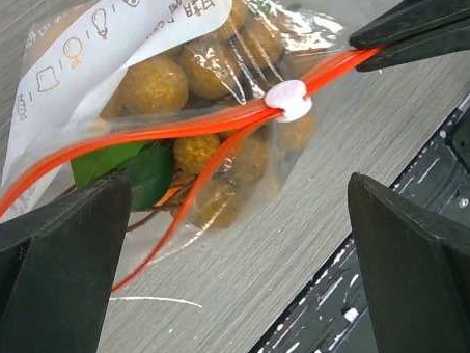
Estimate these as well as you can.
| lateral move to align with the green leaf at <150, 167> | left by 0.03 meters |
| the yellow fruit at <155, 84> sideways correction | left by 0.03 meters |
| the yellow fruit at <155, 84> approach depth from the gripper tips | 0.03 meters |
